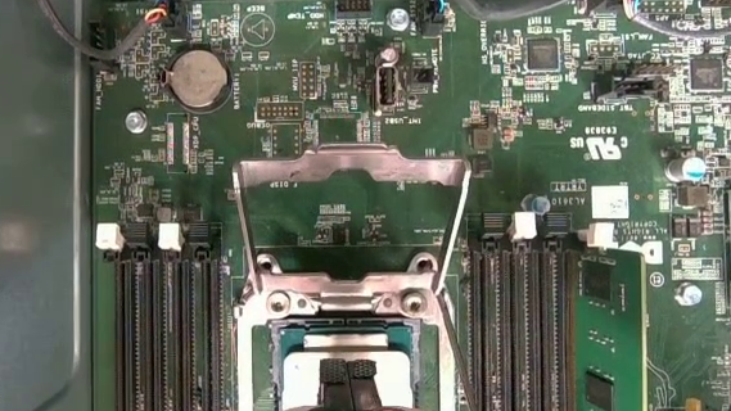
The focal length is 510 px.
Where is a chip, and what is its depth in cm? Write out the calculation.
Location: (541, 49)
Endpoints: (543, 39), (543, 71)
Apparent size = 71 - 39 = 32 px
Real size ~ 1.2 cm
Distance = focal length * real size / apparent size = 510 * 1.2 / 32 = 19.1 cm
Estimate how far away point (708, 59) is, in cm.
17.9
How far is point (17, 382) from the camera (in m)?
0.142
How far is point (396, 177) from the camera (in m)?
0.177
